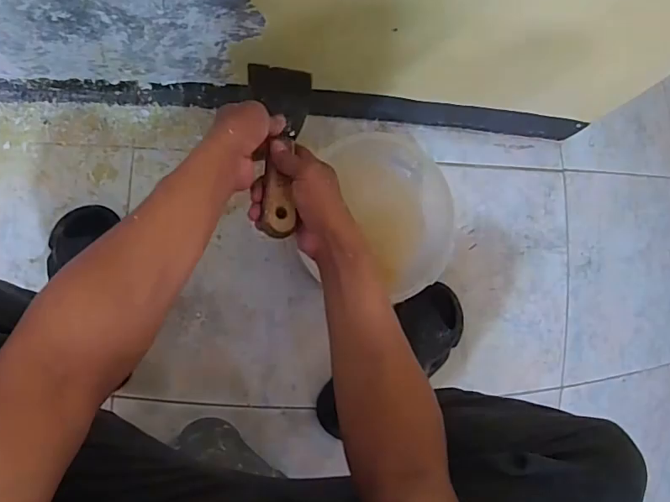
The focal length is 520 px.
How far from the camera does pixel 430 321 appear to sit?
0.764m

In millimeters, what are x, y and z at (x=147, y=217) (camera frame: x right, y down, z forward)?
(-140, -24, 367)

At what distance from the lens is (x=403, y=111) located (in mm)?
781

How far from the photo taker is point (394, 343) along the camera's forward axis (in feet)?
1.455

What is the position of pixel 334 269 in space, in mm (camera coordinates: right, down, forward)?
(0, 17, 474)

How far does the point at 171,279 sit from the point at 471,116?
0.627 m

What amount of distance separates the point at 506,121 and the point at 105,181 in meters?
0.681

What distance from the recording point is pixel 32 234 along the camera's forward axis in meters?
0.691

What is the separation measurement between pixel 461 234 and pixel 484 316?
0.469 ft

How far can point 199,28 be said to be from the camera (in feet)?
1.728

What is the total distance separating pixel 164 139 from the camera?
749 mm

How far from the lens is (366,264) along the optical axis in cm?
46.2

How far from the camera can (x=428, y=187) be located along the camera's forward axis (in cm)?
63.7

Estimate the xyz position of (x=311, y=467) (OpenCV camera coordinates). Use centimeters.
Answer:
(-1.7, 34.7, 78.3)

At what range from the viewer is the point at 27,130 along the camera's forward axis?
70.4 centimetres
